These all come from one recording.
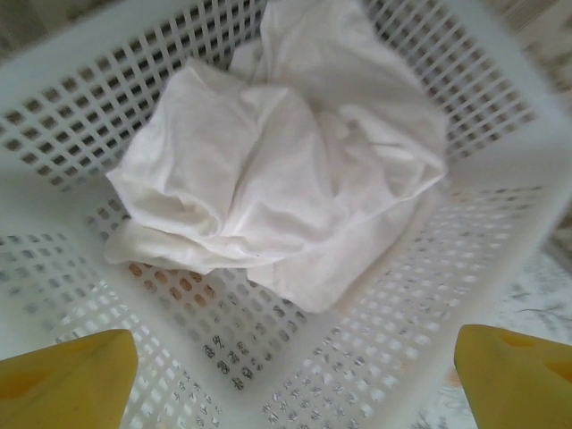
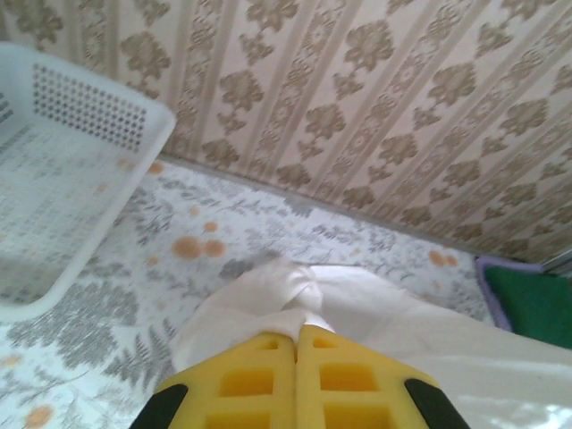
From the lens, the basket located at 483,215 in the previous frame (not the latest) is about 26.7 centimeters away.
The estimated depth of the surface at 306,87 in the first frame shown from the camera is 24.3 centimeters.
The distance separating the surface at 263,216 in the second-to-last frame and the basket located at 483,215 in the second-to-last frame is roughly 17.2 centimeters.
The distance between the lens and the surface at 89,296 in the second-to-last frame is 20.7 centimeters.
